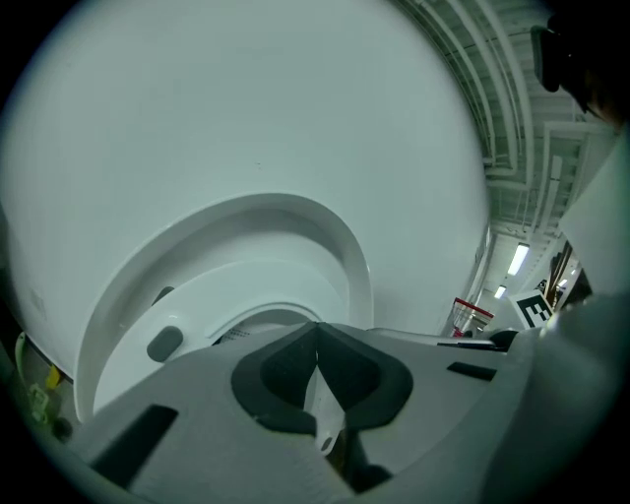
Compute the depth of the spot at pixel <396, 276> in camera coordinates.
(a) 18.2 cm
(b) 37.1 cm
(b)
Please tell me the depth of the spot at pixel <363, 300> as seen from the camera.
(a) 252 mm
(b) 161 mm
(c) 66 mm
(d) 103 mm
(a)
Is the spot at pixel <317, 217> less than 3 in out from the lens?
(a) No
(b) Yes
(a)
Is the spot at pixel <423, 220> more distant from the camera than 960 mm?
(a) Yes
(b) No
(b)
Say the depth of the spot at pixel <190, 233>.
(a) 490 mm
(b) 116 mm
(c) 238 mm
(b)
